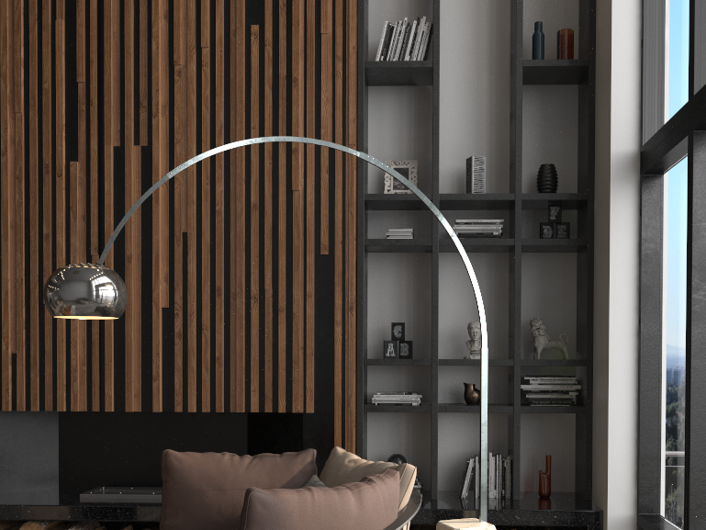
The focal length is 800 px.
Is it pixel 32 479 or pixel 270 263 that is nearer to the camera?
pixel 270 263

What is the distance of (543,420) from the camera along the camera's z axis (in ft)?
16.9

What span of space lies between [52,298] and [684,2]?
3352 millimetres

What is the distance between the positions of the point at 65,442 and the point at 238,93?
2.55 meters

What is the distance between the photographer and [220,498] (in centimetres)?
370

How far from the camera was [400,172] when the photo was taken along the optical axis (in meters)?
5.30

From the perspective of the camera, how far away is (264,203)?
4.99 meters

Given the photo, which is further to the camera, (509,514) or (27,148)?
(27,148)

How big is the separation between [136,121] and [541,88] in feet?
8.46

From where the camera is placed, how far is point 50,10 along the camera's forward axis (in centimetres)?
524

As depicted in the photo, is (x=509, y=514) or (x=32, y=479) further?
(x=32, y=479)

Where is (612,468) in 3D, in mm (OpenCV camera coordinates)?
(1463, 1139, 4351)

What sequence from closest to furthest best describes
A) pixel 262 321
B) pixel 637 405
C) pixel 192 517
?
pixel 192 517, pixel 637 405, pixel 262 321

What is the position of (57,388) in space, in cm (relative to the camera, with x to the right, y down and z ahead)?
(-180, 75, 494)

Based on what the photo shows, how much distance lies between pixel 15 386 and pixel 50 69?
194 centimetres

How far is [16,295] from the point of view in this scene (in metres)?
5.05

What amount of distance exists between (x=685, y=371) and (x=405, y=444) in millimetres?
1967

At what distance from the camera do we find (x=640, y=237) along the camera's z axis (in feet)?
14.7

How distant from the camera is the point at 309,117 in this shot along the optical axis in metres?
5.00

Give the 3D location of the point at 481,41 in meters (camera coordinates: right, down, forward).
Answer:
(0.85, -1.45, 5.49)

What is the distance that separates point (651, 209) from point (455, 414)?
1.78 m

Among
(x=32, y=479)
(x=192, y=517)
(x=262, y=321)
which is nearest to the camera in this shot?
(x=192, y=517)

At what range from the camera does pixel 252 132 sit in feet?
16.5
